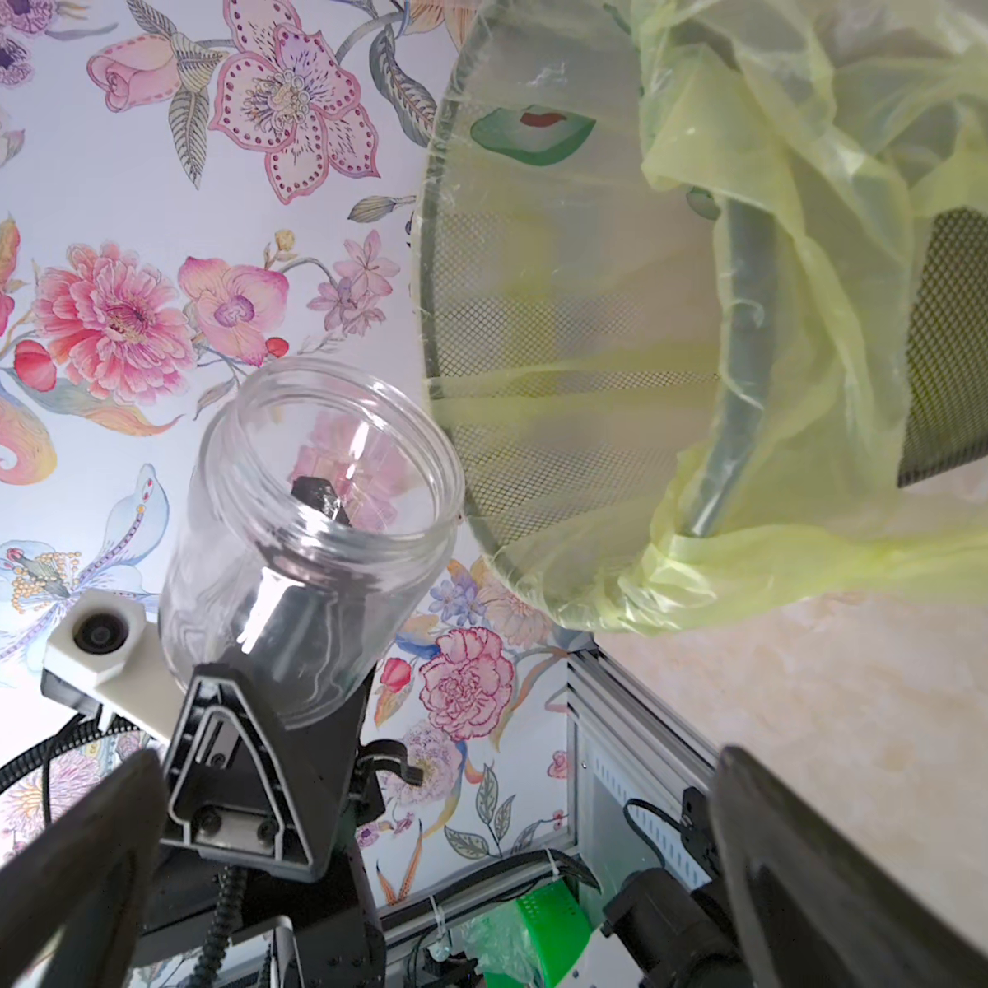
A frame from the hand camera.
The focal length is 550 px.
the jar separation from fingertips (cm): 9
